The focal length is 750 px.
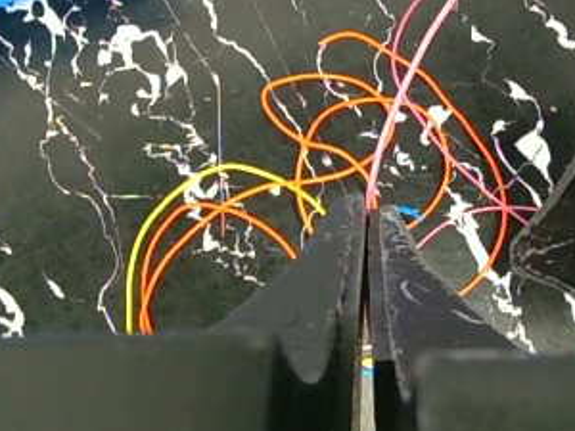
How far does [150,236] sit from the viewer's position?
341 millimetres

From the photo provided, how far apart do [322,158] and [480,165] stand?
7.3 cm

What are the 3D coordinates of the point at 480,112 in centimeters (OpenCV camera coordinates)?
(9.1, -4.9, 34.4)

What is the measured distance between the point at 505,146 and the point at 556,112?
0.104 ft

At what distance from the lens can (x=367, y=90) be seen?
348 mm

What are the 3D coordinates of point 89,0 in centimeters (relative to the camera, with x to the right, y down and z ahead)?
(-9.5, -10.4, 36.4)

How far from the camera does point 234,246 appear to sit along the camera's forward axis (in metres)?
0.338

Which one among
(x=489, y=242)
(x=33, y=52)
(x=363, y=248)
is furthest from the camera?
(x=33, y=52)

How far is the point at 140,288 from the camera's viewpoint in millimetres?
337

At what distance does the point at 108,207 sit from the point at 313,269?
25.2cm

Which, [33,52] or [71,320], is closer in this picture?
[71,320]

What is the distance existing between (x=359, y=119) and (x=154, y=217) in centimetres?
10.2

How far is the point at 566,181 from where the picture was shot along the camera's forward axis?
0.260 meters

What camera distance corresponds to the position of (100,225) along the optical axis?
0.343m

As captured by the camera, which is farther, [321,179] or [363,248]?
[321,179]

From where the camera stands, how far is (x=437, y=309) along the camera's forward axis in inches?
3.63

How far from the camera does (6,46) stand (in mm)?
362

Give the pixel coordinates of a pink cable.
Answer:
(422, 45)
